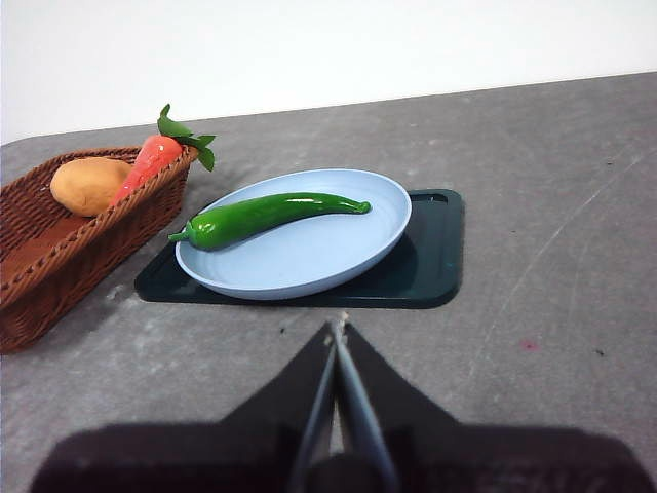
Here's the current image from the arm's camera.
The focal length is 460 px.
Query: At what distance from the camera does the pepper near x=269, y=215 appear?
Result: about 42 centimetres
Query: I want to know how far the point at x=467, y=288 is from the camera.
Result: about 32 centimetres
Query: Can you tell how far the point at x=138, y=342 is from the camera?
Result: about 34 centimetres
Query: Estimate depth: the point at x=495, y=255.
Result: about 35 centimetres
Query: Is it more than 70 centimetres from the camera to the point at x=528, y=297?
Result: no
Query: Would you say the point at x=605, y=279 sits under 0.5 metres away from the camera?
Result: yes
